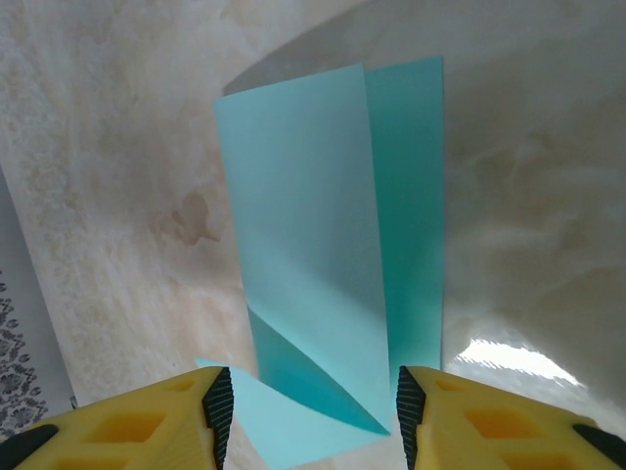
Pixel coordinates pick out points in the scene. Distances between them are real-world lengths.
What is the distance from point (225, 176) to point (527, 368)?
13.4 centimetres

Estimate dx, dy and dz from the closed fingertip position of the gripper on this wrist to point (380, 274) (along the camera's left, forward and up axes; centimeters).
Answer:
(-2.1, 3.2, 2.4)

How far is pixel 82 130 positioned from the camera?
0.931ft

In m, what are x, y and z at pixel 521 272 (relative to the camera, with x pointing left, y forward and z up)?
(-0.052, 0.096, -0.008)

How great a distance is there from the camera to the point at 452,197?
10.3cm

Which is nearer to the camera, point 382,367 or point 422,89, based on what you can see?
point 422,89

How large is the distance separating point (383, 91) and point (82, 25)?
8.90 inches

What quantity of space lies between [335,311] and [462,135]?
76mm

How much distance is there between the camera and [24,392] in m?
0.602

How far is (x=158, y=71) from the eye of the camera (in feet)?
0.617

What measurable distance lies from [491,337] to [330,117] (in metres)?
0.080

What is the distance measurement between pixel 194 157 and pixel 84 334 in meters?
0.373

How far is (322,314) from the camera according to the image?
0.484 ft

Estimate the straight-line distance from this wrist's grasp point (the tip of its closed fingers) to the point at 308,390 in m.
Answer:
0.080

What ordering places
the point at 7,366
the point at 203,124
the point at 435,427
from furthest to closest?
1. the point at 7,366
2. the point at 203,124
3. the point at 435,427

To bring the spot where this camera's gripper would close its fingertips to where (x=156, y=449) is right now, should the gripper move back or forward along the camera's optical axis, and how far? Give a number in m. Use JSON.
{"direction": "back", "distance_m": 0.037}

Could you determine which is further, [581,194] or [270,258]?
[270,258]

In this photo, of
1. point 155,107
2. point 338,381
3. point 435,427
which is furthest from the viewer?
point 155,107

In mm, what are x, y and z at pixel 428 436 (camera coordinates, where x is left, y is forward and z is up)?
(-21, 71, -36)

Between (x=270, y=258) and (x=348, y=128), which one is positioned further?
(x=270, y=258)

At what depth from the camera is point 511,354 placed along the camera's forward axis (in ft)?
0.337

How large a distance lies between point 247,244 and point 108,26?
15.5cm

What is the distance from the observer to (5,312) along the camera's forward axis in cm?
58.3

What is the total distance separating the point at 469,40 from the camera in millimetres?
90

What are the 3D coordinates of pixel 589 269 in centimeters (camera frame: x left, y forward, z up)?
(-6.2, 8.5, -0.7)

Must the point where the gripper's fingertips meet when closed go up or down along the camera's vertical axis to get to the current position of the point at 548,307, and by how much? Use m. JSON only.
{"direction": "up", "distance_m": 0.019}

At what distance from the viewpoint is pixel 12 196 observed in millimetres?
546
